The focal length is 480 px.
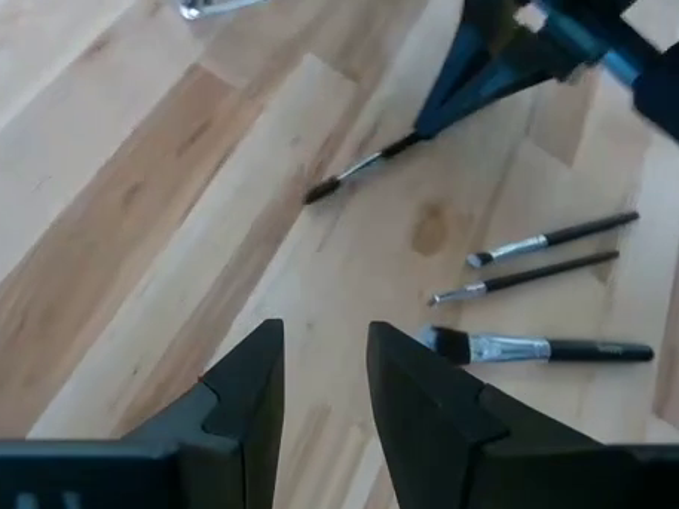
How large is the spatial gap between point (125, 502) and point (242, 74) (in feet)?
0.815

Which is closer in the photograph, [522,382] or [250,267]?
[250,267]

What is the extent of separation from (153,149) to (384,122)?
128 mm

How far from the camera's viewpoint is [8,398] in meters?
0.166

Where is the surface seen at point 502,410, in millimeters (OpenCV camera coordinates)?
(22, 22, 69)

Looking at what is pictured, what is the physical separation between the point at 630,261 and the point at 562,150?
0.265 feet

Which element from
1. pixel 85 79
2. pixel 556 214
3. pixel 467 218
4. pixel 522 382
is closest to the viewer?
pixel 85 79

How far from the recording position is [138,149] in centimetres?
21.7

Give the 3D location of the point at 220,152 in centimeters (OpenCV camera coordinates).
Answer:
(-5.9, -5.0, 23.2)

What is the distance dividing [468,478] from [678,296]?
32.0cm

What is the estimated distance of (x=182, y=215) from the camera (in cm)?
21.4

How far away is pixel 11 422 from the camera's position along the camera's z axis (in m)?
0.164

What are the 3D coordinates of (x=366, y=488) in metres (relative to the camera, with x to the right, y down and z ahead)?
(0.011, 0.101, 0.206)

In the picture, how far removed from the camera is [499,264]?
274 millimetres

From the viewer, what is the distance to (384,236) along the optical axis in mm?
252

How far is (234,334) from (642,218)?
277 mm

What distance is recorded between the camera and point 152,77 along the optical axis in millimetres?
231

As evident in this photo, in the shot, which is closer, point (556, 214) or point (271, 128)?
point (271, 128)

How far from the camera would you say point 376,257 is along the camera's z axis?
9.69 inches

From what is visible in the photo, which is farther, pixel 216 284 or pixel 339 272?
pixel 339 272

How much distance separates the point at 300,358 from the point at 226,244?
0.204ft

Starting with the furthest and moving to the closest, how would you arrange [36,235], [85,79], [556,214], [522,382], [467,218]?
[556,214] > [467,218] > [522,382] > [85,79] > [36,235]

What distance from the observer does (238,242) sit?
8.69 inches
